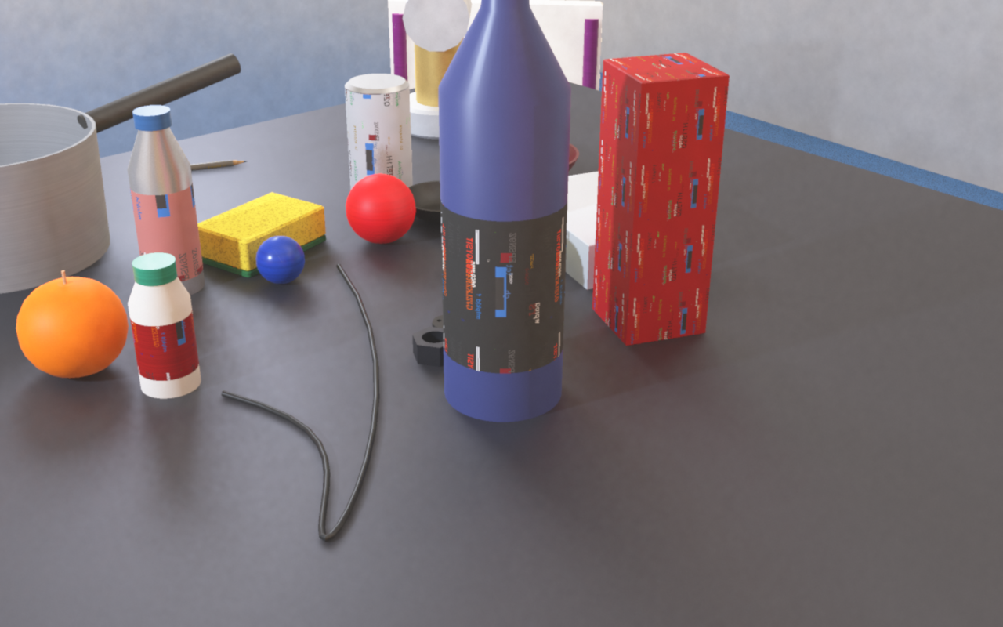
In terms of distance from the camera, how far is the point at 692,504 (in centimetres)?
74.5

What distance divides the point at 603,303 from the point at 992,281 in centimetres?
36.8

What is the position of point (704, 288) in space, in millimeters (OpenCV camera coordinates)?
(164, -20, 936)

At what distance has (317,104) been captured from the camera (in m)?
4.249

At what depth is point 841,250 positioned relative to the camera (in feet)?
3.647

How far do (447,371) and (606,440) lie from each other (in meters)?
0.127

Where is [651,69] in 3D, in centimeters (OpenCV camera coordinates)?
(11.3, -18.3, 87.2)

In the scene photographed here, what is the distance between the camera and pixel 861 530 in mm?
721

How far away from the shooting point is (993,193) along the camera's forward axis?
12.192 ft

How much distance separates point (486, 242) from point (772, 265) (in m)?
0.405

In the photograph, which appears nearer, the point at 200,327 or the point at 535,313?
the point at 535,313

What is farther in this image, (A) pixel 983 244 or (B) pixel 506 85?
(A) pixel 983 244

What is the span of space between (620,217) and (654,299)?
72mm

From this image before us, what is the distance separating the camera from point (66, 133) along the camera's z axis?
1136 millimetres

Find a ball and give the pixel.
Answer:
[380, 208]

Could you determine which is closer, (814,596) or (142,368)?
(814,596)

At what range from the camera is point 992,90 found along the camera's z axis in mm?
3654

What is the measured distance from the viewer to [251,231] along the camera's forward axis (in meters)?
1.053
